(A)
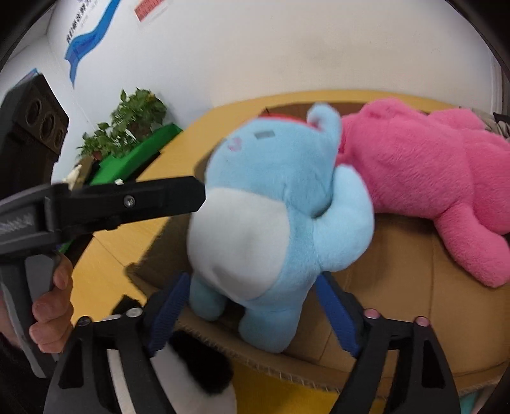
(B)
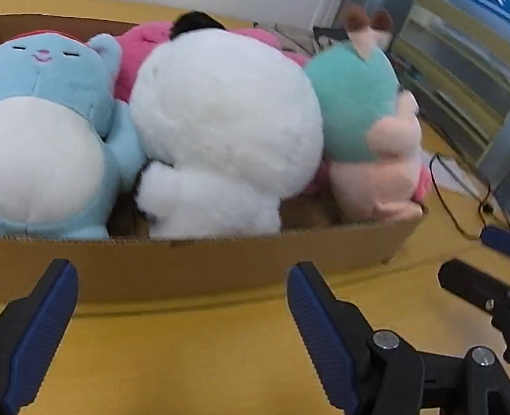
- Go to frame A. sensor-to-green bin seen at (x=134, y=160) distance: 872 millimetres
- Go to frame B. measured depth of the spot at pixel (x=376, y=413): 62 millimetres
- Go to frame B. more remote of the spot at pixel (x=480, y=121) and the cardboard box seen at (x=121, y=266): The spot at pixel (x=480, y=121)
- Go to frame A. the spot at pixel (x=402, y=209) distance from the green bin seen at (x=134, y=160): 1104 millimetres
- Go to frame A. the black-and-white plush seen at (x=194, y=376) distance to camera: 82 millimetres
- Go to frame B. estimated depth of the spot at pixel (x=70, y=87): 210 millimetres
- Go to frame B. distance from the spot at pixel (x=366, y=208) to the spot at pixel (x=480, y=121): 618 millimetres
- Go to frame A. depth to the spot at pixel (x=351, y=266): 173 millimetres
